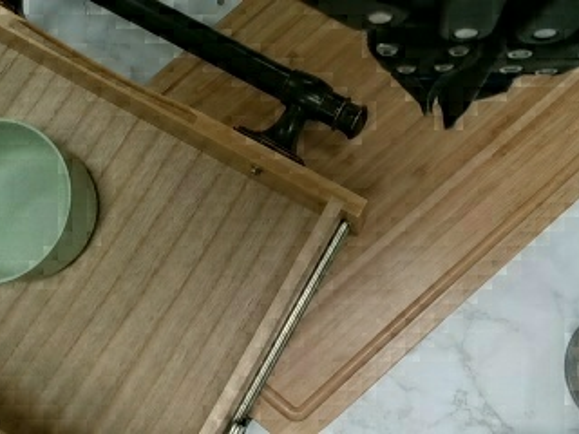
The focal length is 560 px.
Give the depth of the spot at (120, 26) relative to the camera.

48.3 cm

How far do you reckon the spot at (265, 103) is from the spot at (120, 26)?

14.7 cm

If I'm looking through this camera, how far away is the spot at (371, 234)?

42.1 cm

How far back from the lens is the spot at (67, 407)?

41.4 cm

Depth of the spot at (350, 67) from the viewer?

44.2 cm

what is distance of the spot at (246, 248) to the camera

41.4 cm

